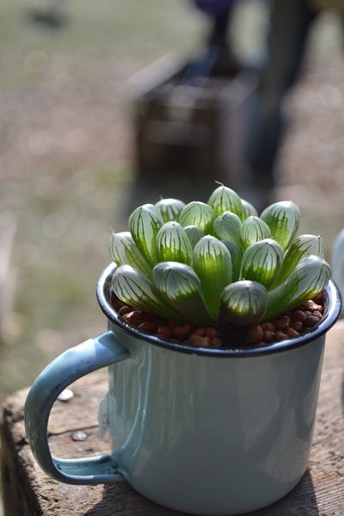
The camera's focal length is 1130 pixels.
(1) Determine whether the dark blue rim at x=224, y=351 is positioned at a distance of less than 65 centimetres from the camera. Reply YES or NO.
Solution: YES
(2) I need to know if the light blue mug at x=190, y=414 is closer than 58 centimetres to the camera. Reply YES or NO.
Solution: YES
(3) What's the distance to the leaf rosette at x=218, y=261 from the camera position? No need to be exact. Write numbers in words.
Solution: Thirty-nine centimetres
